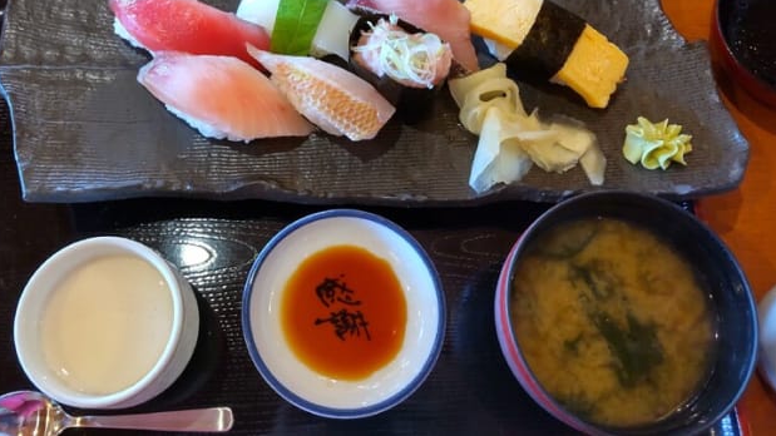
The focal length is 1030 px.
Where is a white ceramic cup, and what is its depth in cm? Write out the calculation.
Position in the image: (53, 281)
Edges: (14, 318), (197, 331)
Size in pixels = sqrt((197 - 14)**2 + (331 - 318)**2) = 183 px
Actual size ~ 7.9 cm
Distance from the camera = focal length * actual size / size in pixels = 1030 * 7.9 / 183 = 44.5 cm
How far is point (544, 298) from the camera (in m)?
0.459
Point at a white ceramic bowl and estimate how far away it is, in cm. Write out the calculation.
Position in the image: (272, 330)
Edges: (307, 217), (377, 412)
Size in pixels = sqrt((377 - 307)**2 + (412 - 217)**2) = 207 px
Actual size ~ 9.4 cm
Distance from the camera = focal length * actual size / size in pixels = 1030 * 9.4 / 207 = 46.8 cm
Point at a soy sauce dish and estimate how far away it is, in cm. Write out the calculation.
Position in the image: (342, 315)
Edges: (320, 212), (365, 415)
Size in pixels = sqrt((365 - 320)**2 + (415 - 212)**2) = 208 px
Actual size ~ 9.5 cm
Distance from the camera = focal length * actual size / size in pixels = 1030 * 9.5 / 208 = 47.0 cm
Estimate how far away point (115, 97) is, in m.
0.519
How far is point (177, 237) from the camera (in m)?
0.505
